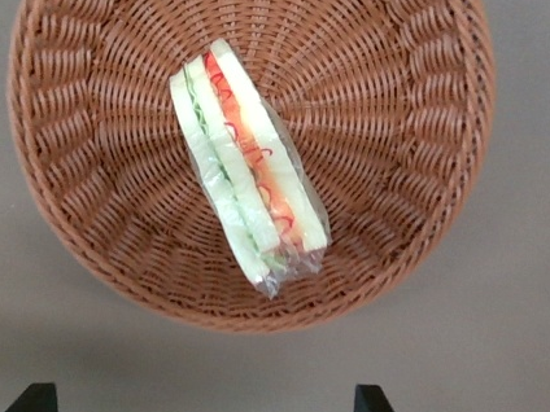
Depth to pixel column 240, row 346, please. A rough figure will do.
around 42 centimeters

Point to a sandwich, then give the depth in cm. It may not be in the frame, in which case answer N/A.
column 247, row 184, 27 centimeters

